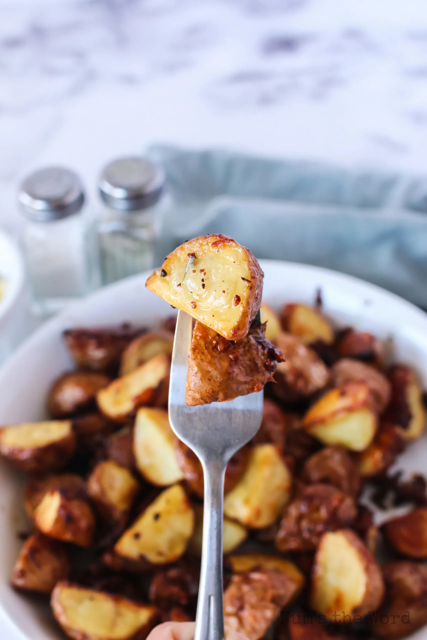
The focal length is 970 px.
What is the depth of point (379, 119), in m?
0.68
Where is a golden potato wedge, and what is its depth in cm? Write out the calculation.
Position in the image: (212, 284)
Endpoints: (164, 260), (258, 307)
Span in the image = sqrt((258 - 164)^2 + (307 - 260)^2) = 105 px
Physical span: about 3.3 cm
Distance from the camera = focal length * physical span / span in the image = 970 * 3.3 / 105 = 30.5 cm
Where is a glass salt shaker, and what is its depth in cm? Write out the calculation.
Position in the image: (54, 237)
Endpoints: (51, 167), (57, 310)
Span in the image = sqrt((57 - 51)^2 + (310 - 167)^2) = 143 px
Physical span: about 7.7 cm
Distance from the camera = focal length * physical span / span in the image = 970 * 7.7 / 143 = 52.2 cm
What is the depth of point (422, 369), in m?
0.46
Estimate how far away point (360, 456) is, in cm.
43.3
